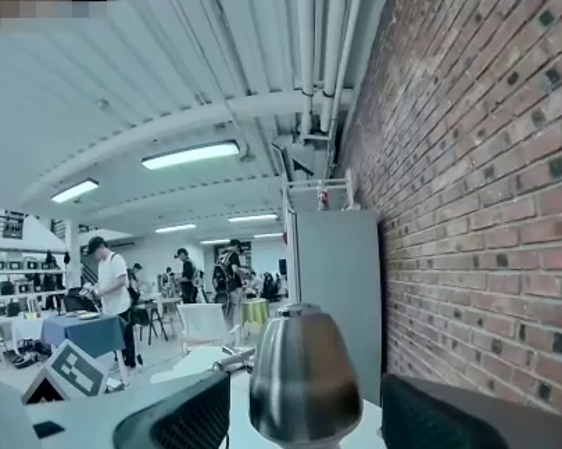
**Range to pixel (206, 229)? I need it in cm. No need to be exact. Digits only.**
420

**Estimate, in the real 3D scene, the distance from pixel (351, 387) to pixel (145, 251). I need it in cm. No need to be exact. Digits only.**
521

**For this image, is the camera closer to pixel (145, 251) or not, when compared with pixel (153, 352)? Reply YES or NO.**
NO

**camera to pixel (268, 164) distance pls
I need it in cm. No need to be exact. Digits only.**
350

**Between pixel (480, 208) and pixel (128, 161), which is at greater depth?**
pixel (128, 161)

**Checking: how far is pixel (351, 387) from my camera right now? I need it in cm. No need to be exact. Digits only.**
8

